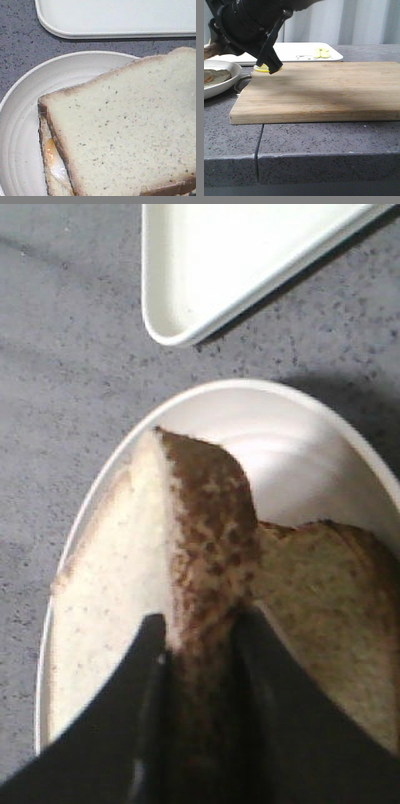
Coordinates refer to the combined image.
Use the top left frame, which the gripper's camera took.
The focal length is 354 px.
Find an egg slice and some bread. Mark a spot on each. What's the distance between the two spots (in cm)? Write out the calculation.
Egg slice: pixel (55, 163), depth ≈ 27.1 cm
Bread: pixel (143, 132), depth ≈ 24.2 cm
Difference across the image ≈ 6.6 cm
Depth difference = 27.1 - 24.2 = 2.9 cm
Distance = sqrt(difference across the image^2 + depth difference^2) = sqrt(6.6^2 + 2.9^2) = 7.2 cm
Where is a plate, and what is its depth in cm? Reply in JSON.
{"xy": [21, 167], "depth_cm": 28.7}
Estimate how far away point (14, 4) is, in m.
0.38
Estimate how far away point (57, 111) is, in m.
0.25
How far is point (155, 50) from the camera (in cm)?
38.2
